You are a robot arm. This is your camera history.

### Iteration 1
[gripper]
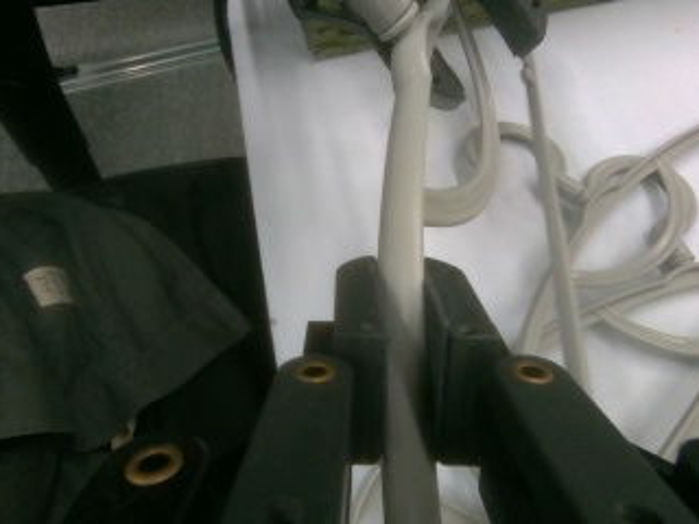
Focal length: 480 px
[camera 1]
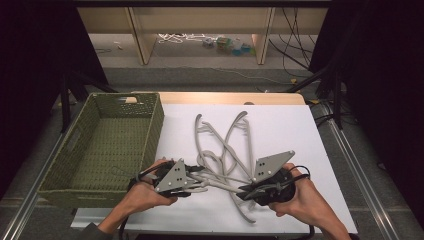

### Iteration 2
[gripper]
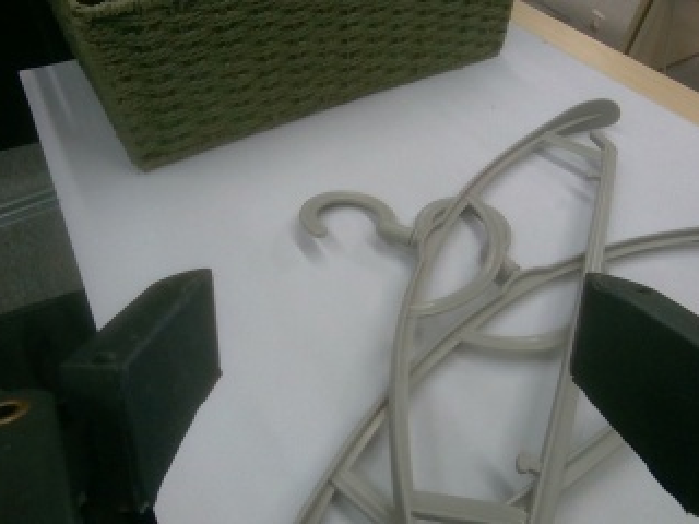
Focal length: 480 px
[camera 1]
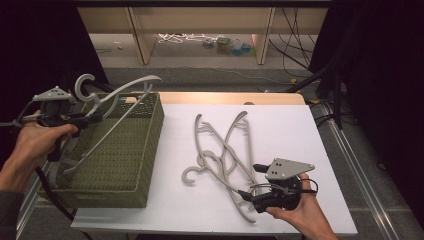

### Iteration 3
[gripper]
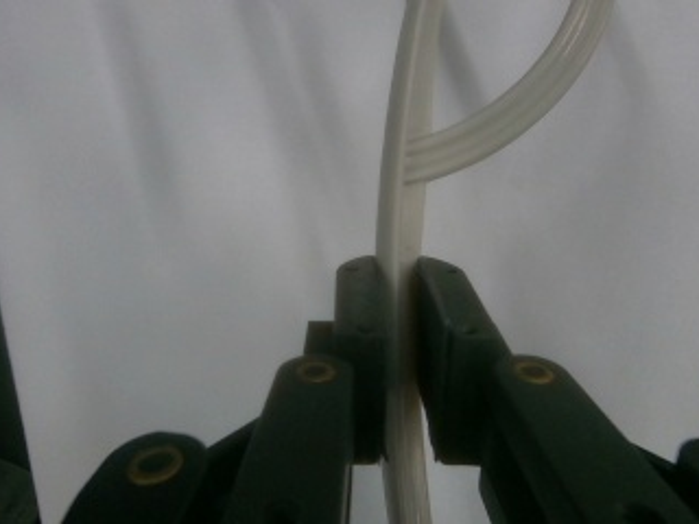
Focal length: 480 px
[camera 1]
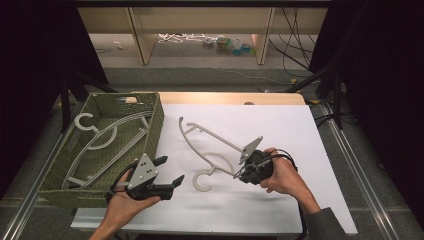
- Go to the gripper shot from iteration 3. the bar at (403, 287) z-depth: 8.8 cm
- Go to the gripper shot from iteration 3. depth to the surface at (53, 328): 17.1 cm
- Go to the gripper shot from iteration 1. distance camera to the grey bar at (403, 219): 11.0 cm
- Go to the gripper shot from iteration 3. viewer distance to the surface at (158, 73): 18.5 cm
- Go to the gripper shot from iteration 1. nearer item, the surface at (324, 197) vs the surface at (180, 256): the surface at (324, 197)
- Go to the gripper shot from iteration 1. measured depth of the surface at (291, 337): 26.1 cm
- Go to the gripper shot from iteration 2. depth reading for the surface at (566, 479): 20.9 cm
